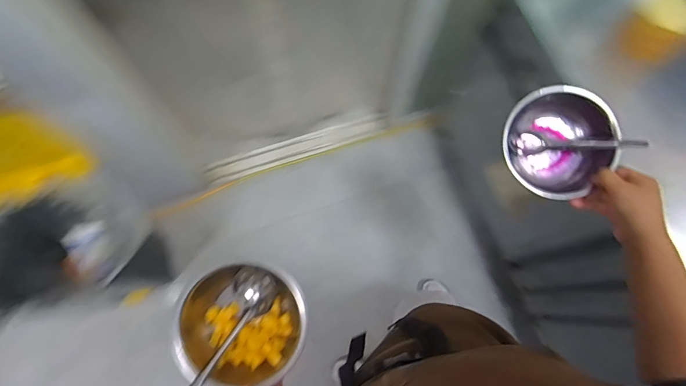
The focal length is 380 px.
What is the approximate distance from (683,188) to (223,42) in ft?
3.761

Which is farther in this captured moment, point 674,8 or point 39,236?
point 39,236

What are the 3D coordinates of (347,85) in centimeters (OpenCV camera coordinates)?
(1.4, -35.1, 124.8)

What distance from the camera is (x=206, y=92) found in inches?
47.77

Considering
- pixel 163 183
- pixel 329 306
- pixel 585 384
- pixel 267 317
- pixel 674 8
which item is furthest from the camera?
pixel 329 306

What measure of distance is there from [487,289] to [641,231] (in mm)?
947

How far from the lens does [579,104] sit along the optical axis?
562 mm

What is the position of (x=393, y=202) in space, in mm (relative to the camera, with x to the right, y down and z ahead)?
(189, 33, 1421)

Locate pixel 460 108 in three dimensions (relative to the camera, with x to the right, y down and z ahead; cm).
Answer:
(34.7, -24.7, 112.8)

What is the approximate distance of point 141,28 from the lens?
3.629 ft

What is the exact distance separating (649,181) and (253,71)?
1.012 m

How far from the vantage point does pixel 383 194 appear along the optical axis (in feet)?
4.650

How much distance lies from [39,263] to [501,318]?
148.6cm

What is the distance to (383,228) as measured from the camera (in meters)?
1.400

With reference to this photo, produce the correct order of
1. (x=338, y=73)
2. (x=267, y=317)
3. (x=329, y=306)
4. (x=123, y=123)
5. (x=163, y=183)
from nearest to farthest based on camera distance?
(x=267, y=317) < (x=123, y=123) < (x=163, y=183) < (x=338, y=73) < (x=329, y=306)

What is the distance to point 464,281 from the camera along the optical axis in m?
1.393

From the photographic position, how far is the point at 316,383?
1270 mm

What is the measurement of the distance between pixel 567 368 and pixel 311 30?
105.1cm

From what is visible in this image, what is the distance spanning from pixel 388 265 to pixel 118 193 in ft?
2.854

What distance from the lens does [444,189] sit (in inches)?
55.51

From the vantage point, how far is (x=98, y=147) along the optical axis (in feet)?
3.063

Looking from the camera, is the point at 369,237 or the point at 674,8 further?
the point at 369,237
